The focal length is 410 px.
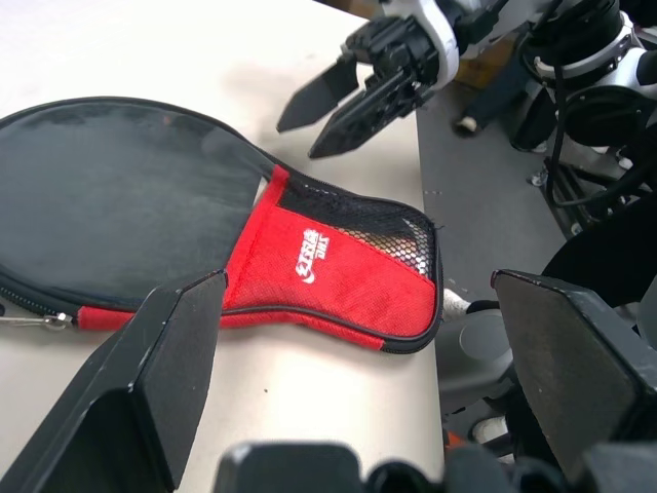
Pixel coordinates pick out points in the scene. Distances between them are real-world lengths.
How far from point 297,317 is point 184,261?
0.064m

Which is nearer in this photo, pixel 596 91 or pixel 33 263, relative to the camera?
pixel 33 263

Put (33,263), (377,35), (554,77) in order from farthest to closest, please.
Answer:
1. (554,77)
2. (377,35)
3. (33,263)

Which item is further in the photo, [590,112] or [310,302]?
[590,112]

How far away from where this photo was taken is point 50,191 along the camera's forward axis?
0.698 ft

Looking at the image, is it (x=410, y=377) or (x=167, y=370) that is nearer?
(x=167, y=370)

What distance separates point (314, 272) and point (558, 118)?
266 millimetres

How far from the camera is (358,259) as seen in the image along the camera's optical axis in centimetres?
23.5

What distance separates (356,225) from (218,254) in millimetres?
90

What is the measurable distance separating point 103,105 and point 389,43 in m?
0.193

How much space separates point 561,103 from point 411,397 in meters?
0.273

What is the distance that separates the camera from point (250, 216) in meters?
0.238

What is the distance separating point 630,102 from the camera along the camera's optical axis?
0.963 feet

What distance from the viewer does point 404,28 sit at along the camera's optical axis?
24.2cm

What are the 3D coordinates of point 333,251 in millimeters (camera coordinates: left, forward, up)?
(-3, 234, 0)

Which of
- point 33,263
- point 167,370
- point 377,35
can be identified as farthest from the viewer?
point 377,35

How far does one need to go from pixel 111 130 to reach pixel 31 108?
0.160 feet

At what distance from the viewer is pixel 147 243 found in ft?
0.679

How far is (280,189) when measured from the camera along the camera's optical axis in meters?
0.264

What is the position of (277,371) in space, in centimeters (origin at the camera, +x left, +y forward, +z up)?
(2.5, 19.8, -5.9)

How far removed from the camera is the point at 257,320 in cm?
20.2

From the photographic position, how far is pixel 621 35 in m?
0.286

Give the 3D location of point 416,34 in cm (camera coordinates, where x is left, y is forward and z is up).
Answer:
(-5.3, 24.2, 13.1)
